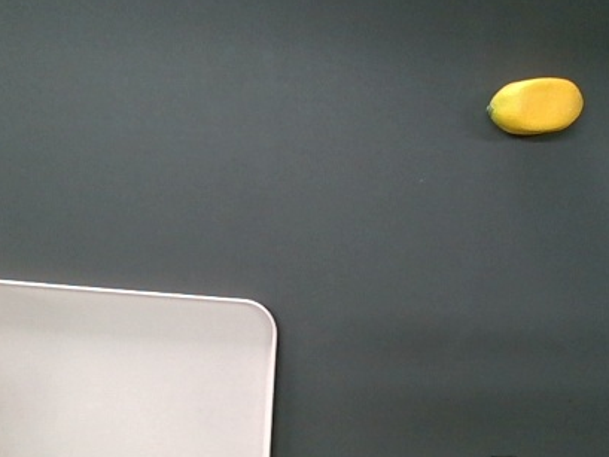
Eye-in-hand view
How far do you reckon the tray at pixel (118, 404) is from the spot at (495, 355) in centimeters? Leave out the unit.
37.1
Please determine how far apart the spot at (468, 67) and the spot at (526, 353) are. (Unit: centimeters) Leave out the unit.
27.7
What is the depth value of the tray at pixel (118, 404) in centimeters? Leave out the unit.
56.9
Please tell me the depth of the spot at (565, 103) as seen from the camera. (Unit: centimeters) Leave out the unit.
50.0
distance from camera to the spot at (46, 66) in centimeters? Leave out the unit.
55.7
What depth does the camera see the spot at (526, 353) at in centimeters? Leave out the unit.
53.9
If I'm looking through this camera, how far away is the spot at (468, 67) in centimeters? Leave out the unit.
53.2
